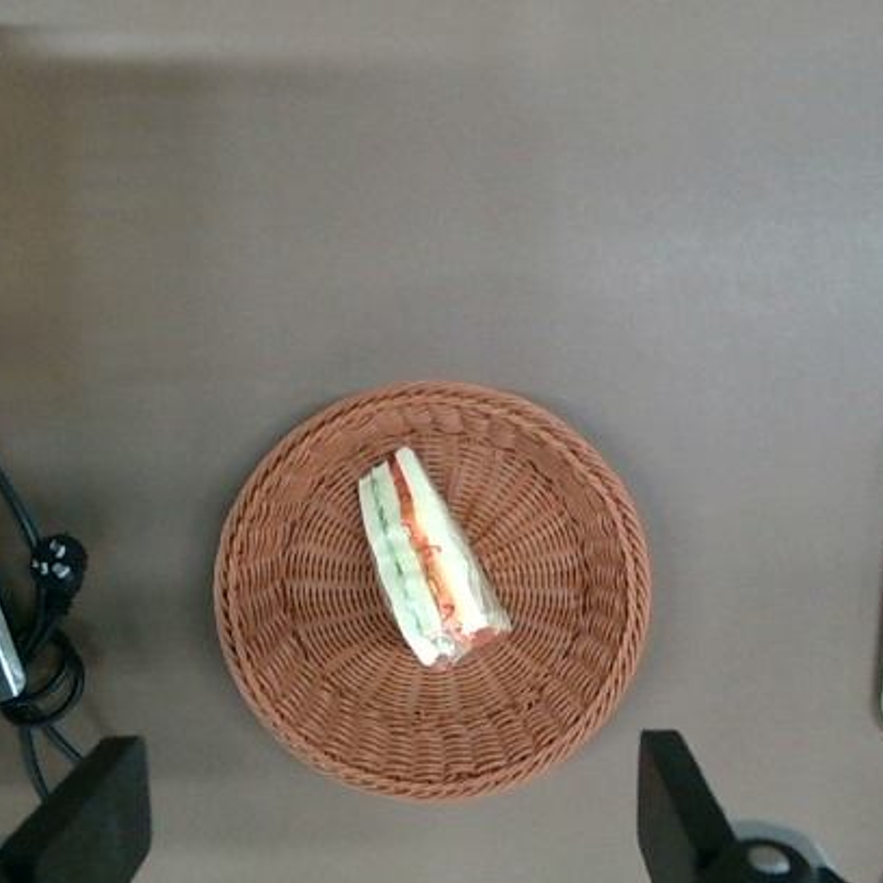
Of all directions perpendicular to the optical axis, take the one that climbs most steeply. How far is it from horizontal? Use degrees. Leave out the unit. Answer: 7
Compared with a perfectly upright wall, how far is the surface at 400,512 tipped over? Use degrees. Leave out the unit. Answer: 46
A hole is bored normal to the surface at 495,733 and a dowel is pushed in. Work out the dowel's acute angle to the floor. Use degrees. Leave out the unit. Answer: 41
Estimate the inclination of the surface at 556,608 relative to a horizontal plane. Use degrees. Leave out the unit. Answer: 6
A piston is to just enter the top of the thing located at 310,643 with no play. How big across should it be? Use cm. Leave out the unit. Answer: 27.3
